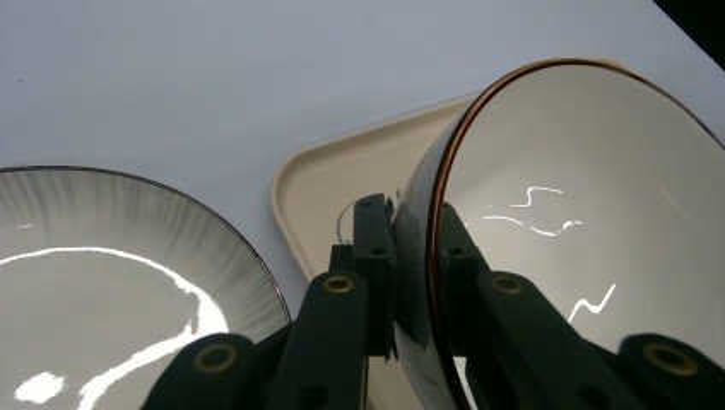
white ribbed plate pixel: (103,248)
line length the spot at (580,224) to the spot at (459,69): 22.1cm.
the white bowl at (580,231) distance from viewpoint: 11.6cm.
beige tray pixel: (334,180)
